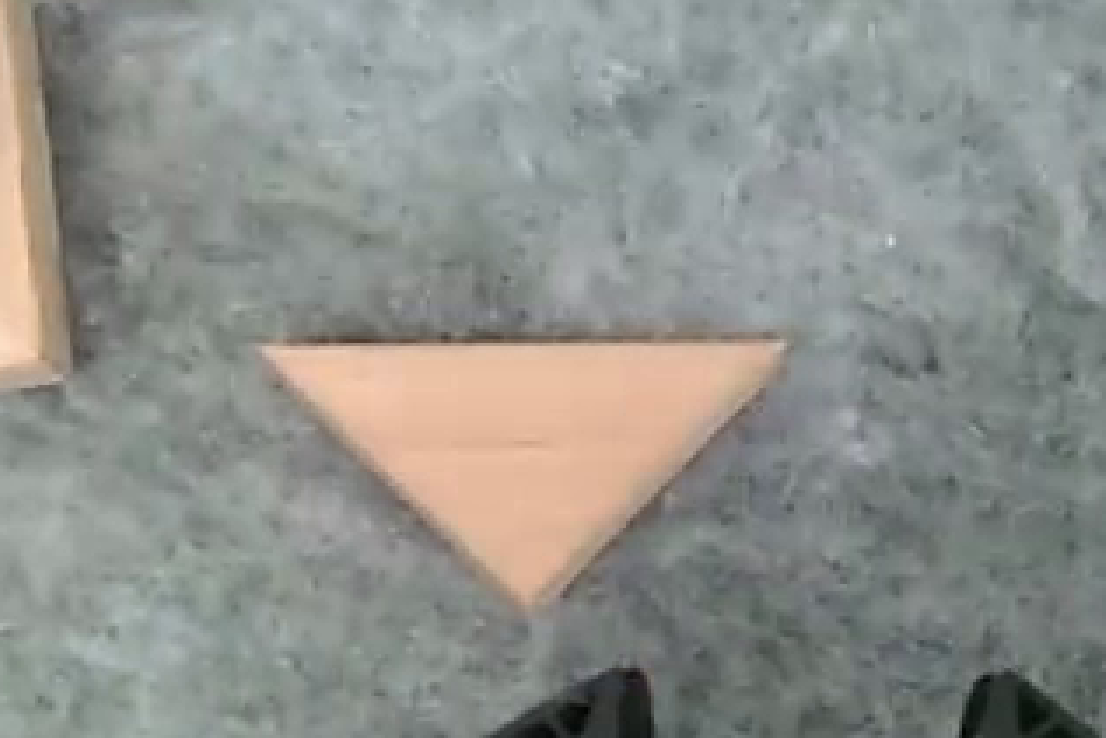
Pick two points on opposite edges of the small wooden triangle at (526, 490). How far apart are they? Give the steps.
Physical span: about 2.5 cm
Edges: (524, 340), (528, 605)
Span in pixels = sqrt((528 - 524)^2 + (605 - 340)^2) = 265 px
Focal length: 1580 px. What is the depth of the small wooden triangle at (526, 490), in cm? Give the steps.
Distance = focal length * physical span / span in pixels = 1580 * 2.5 / 265 = 14.9 cm
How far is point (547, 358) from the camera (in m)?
0.148
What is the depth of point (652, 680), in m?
0.151
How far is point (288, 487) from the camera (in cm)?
15.0
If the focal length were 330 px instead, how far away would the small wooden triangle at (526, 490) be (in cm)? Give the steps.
Distance = focal length * physical span / span in pixels = 330 * 2.5 / 265 = 3.1 cm
